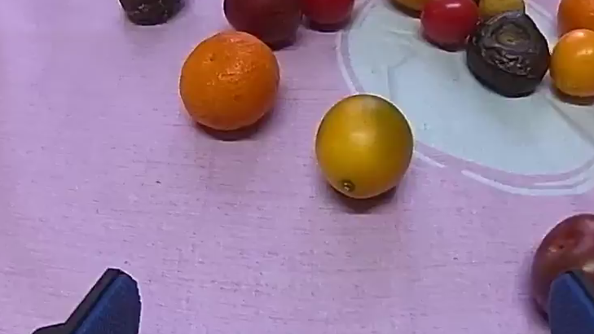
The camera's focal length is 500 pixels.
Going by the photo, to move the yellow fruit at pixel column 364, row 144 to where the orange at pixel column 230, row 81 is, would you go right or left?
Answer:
left
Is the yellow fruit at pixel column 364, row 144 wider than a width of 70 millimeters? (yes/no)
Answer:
no
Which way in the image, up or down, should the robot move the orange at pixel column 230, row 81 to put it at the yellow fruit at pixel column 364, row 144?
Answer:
down
